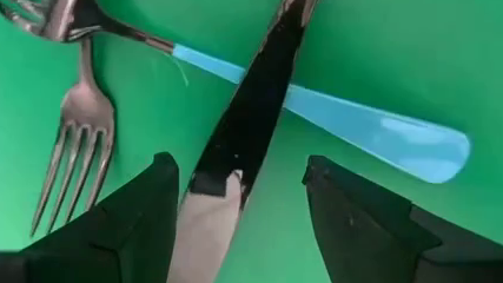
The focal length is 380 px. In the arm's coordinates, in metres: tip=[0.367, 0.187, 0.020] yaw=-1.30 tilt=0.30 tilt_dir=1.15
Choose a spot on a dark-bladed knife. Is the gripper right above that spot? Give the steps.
Dark-bladed knife: pixel (260, 97)
Going straight down, the gripper lands at: (251, 167)
Gap right in the picture ≈ 0.002 m
Gap up in the picture ≈ 0.020 m
Picture right, in the arm's axes = (cos(yaw), sin(yaw)) = (cos(-1.30), sin(-1.30)) = (0.267, -0.964)
Picture up, in the arm's axes = (-sin(yaw), cos(yaw)) = (0.964, 0.267)
Move = gap right * picture right + gap up * picture up = 0.002 * (0.267, -0.964) + 0.020 * (0.964, 0.267) = (0.020, 0.003) m
New position = tip + move = (0.367, 0.187) + (0.020, 0.003) = (0.387, 0.190) m
Length of the move = sqrt(0.020^2 + 0.003^2) = 0.02022 m
Lined up (within 0.02 m)? 0.02022 >= 0.02, so no
